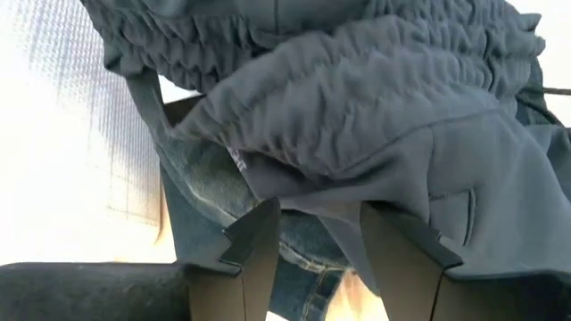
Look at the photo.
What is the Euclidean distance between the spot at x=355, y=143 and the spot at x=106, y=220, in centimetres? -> 18.0 centimeters
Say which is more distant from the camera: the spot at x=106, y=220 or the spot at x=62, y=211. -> The spot at x=106, y=220
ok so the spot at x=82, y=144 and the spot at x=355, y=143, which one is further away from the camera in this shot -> The spot at x=82, y=144
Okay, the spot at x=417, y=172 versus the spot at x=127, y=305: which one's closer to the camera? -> The spot at x=127, y=305
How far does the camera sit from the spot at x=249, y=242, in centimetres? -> 6.8 centimeters
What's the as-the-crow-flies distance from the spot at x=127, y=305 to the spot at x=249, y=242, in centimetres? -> 3.5 centimeters
